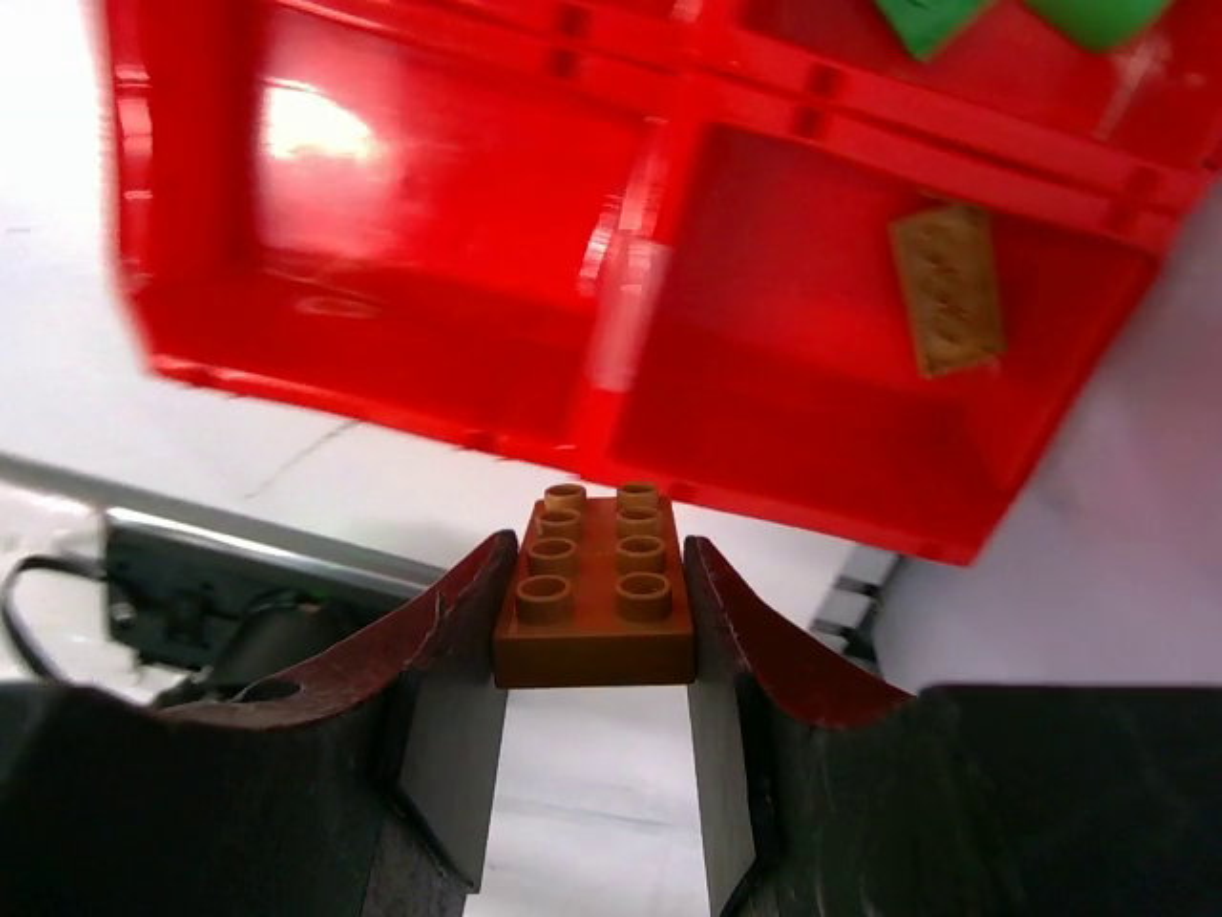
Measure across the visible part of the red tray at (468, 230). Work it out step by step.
Real span ≈ 32.4 cm
Opposite edges: (116, 144), (1085, 377)
Span in the image = √((1085 − 116)² + (377 − 144)²) = 997 px
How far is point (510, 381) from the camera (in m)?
0.26
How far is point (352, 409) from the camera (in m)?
0.23
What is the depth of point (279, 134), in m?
0.26
